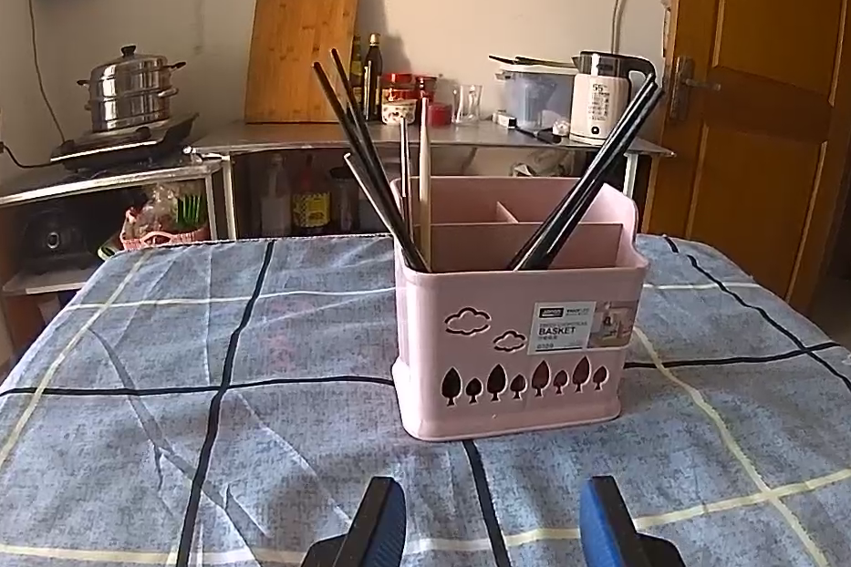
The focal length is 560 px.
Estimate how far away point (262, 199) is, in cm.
147.5
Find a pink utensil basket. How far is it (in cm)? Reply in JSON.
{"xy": [495, 352], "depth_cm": 32.9}
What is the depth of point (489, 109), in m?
1.64
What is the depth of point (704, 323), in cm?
50.0
